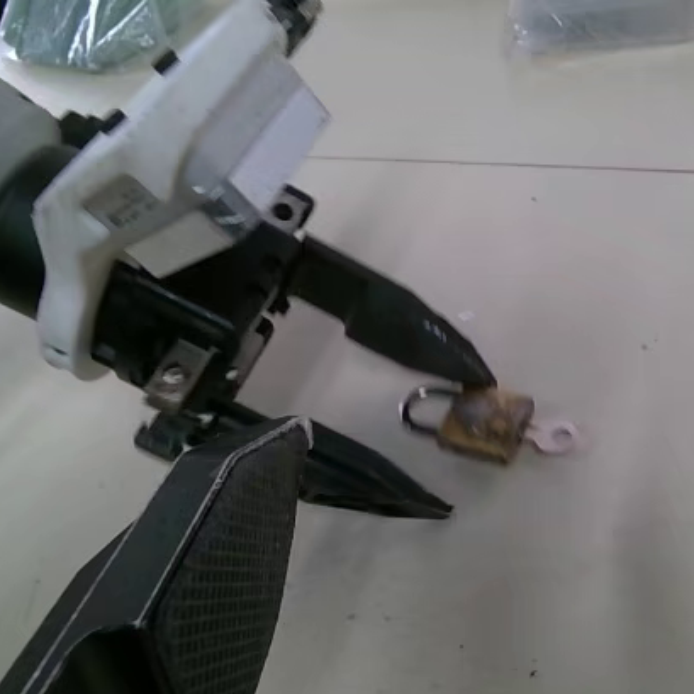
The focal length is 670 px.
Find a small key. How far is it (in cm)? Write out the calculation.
Location: (489, 423)
Edges: (403, 402), (576, 445)
Size in pixels = √((576 - 403)² + (445 - 402)²) = 178 px
True size ≈ 5.7 cm
Distance = focal length × true size / size in pixels = 670 × 5.7 / 178 = 21.5 cm
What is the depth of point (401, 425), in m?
0.211
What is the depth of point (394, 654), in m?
0.162
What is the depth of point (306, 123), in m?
0.130
